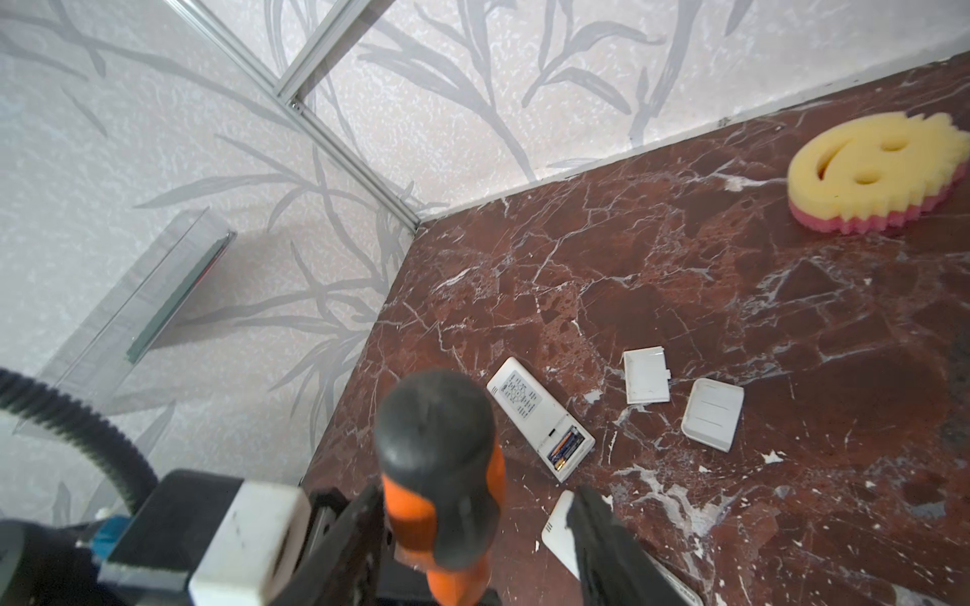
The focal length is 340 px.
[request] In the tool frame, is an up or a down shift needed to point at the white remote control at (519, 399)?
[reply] down
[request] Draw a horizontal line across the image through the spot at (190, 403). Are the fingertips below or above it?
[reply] below
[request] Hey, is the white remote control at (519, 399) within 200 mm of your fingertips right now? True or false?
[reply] false
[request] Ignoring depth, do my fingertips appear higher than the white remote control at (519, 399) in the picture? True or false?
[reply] false
